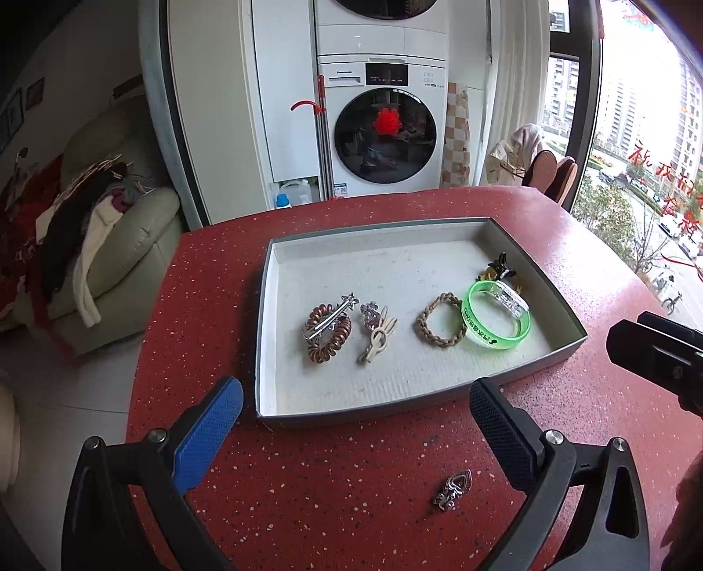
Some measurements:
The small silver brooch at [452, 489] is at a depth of fourteen centimetres.
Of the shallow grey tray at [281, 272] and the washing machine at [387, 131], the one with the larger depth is the washing machine.
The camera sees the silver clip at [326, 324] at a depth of twenty-three centimetres.
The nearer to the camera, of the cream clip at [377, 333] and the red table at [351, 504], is the red table.
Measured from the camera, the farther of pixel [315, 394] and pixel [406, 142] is pixel [406, 142].
